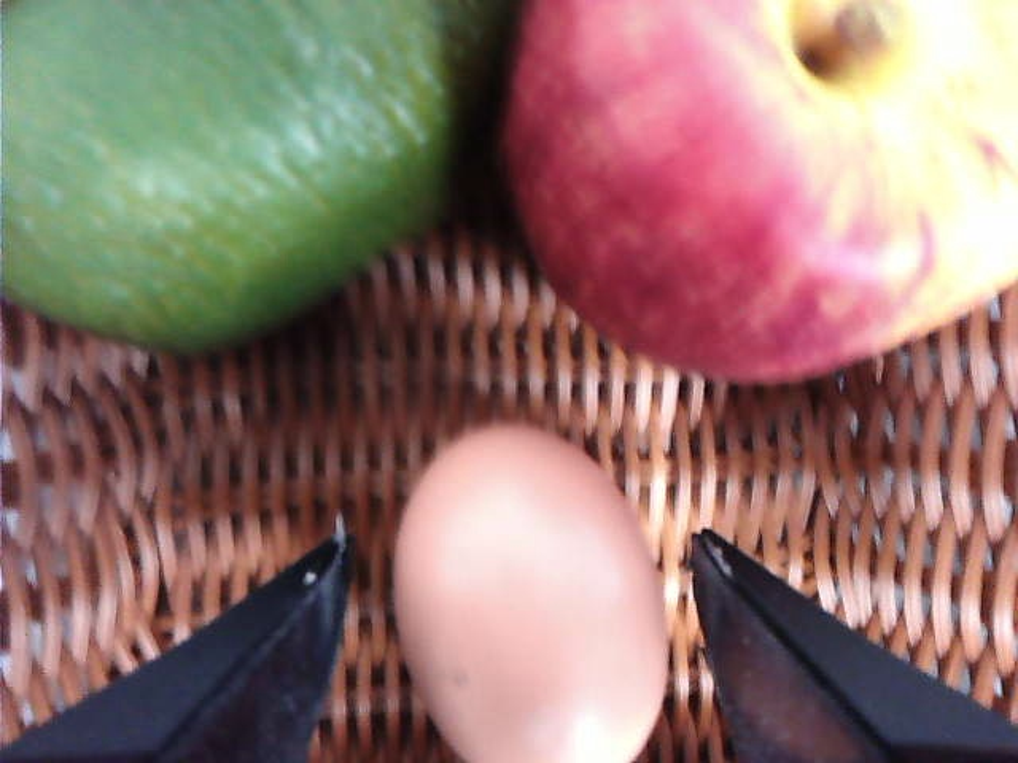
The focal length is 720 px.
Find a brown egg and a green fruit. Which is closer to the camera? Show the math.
Brown egg: pixel (532, 612), depth: about 10.6 cm
Green fruit: pixel (213, 154), depth: about 8.3 cm
Comparison: 8.3 < 10.6
Closer: green fruit
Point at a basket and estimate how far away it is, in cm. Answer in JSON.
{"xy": [167, 480], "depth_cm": 13.7}
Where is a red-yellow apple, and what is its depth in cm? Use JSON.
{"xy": [765, 189], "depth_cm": 7.3}
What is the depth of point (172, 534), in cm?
13.8
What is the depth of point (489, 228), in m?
0.138
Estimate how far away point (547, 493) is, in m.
0.110
